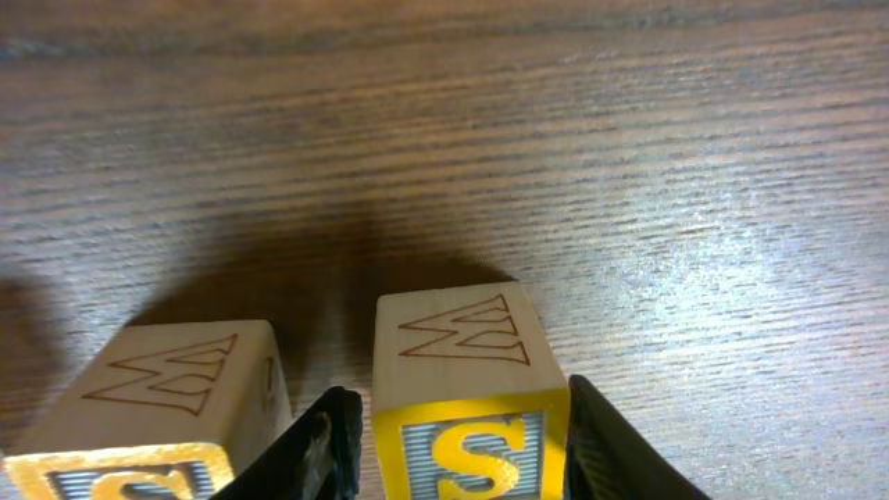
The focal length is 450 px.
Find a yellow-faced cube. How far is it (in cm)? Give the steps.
Pixel: (470, 386)
Edge pixels: (372, 391), (567, 391)
Size in pixels = 567 - 372 = 195 px
True size ≈ 2.9 cm
Depth = focal length * true size / size in pixels = 450 * 2.9 / 195 = 6.7 cm
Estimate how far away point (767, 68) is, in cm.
7.9
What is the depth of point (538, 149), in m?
0.08
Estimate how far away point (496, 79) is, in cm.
7.5
